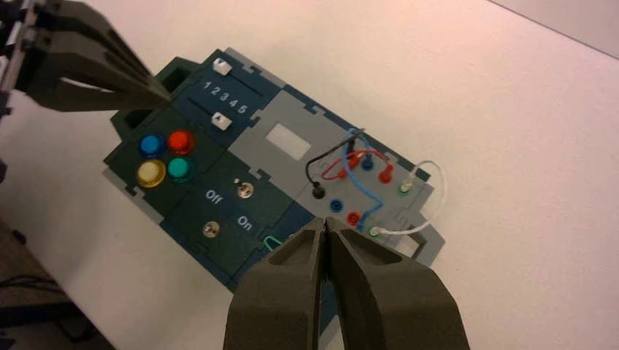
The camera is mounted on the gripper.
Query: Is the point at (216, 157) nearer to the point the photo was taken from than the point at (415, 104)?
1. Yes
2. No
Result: 1
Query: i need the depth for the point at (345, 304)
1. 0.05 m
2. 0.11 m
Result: 2
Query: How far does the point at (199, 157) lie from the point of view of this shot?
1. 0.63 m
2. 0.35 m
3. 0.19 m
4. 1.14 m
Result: 2
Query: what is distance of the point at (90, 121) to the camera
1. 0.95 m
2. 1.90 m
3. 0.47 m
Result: 3
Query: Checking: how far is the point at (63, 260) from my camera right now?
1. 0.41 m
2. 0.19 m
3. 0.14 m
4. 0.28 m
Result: 1
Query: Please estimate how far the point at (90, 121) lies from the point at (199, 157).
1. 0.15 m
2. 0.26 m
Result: 2
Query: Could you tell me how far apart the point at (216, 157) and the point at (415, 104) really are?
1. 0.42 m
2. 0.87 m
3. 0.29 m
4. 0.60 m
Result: 3
